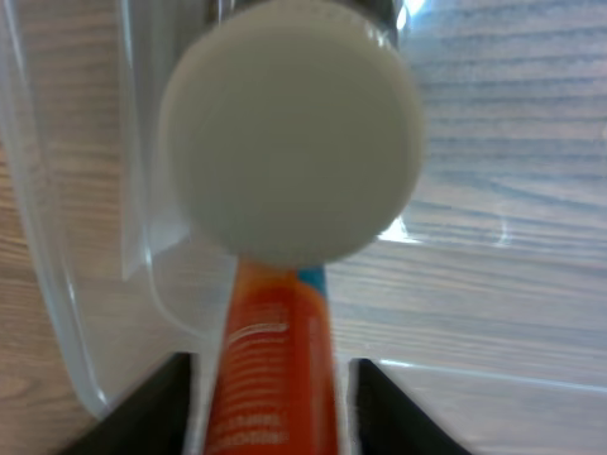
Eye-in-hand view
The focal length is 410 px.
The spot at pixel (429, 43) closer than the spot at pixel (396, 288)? yes
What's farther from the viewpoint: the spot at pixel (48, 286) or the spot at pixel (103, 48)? spot at pixel (48, 286)
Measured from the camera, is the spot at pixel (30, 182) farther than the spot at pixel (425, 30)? yes
